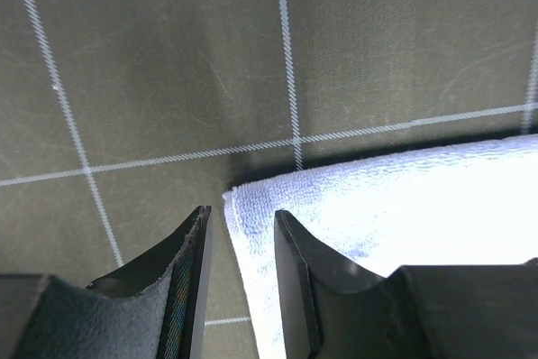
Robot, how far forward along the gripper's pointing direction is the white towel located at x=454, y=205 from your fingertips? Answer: Approx. 16 millimetres
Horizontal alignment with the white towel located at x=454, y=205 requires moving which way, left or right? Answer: Right
